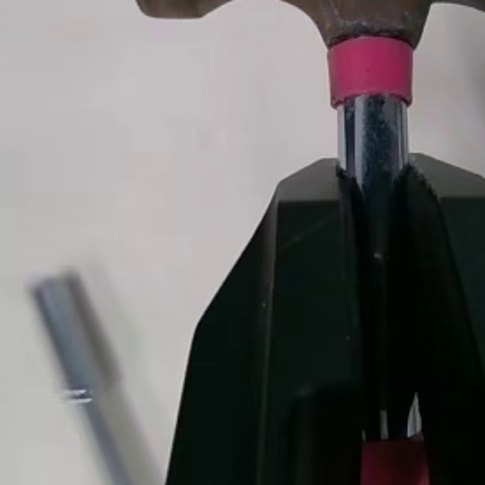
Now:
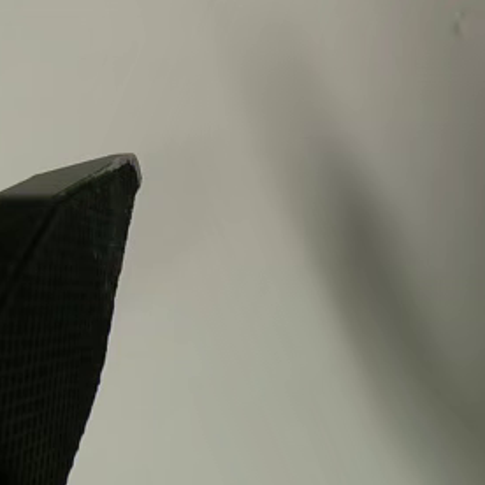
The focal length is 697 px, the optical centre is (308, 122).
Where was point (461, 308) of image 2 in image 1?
out of view
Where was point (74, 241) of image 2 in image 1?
on the gripper
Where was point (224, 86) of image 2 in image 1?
out of view
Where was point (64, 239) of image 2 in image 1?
on the gripper
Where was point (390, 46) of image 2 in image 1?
out of view
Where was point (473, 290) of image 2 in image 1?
out of view
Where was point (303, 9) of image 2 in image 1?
out of view
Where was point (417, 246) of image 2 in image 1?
out of view
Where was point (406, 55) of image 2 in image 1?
out of view
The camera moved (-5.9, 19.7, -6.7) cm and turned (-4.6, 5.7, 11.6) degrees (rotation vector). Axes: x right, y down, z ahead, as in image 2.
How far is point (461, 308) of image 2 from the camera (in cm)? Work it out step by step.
Match in image 1: out of view, so can't triangulate
Estimated depth ≈ 18.4 cm
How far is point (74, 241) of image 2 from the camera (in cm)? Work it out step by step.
Match in image 1: it moves with the camera, so can't triangulate
Estimated depth ≈ 7.6 cm
